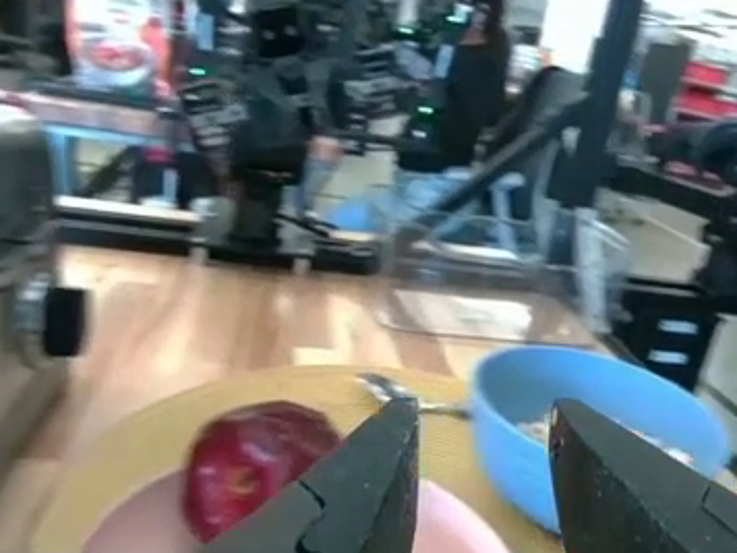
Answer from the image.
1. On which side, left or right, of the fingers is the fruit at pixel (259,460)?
left
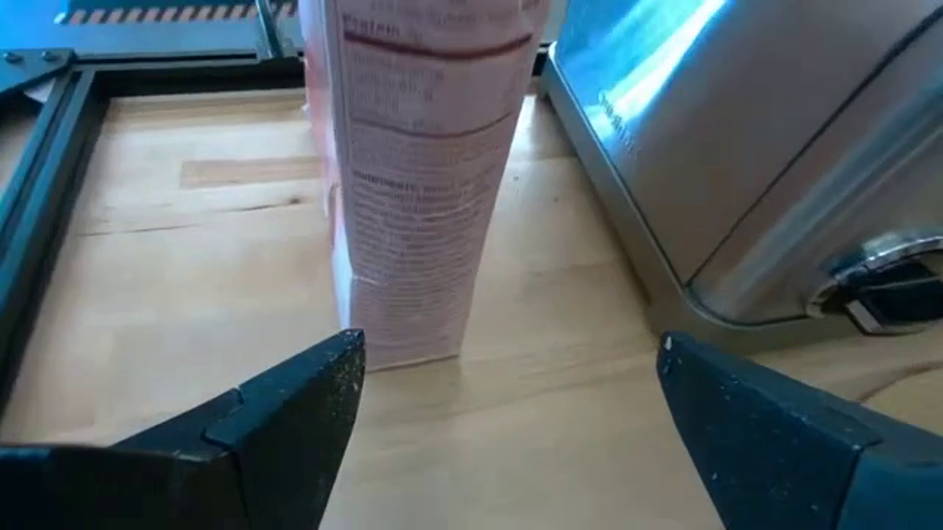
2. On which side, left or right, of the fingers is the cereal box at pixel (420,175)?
left
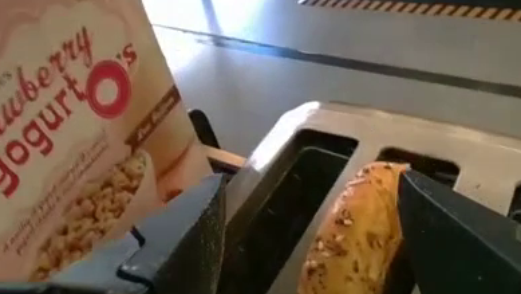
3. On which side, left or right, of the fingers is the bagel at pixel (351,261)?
right
